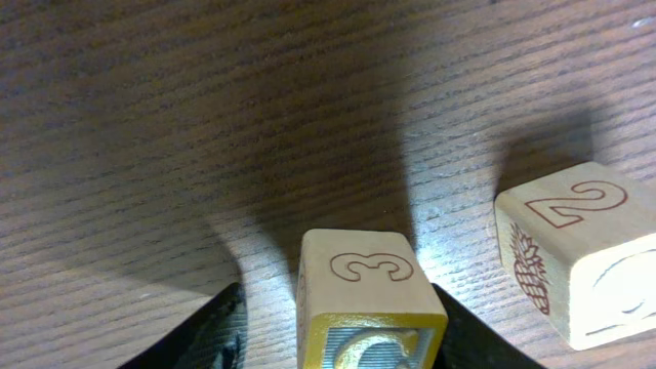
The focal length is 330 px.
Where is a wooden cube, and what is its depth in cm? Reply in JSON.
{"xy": [577, 215], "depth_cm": 7.5}
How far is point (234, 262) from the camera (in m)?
0.094
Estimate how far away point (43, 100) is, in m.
0.071
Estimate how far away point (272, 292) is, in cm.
9.9
